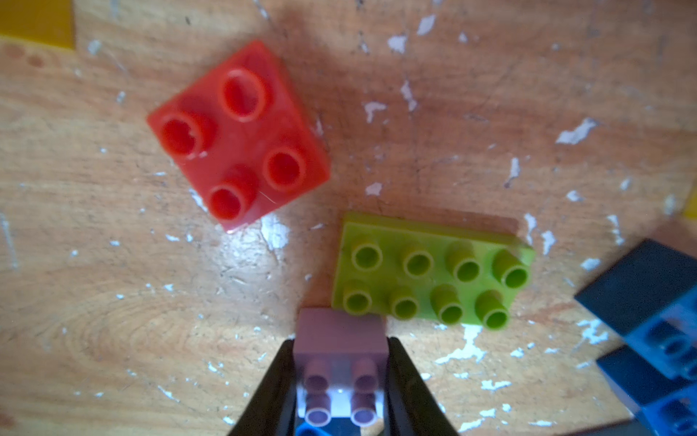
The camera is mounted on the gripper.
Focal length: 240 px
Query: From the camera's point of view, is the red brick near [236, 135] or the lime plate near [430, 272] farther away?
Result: the lime plate
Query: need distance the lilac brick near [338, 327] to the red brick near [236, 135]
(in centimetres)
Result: 6.8 cm
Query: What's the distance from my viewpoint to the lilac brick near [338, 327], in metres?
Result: 0.088 m
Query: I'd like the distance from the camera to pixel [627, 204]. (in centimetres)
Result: 8.5 cm
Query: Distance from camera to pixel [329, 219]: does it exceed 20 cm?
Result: nope
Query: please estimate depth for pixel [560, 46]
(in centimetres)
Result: 6.8 cm
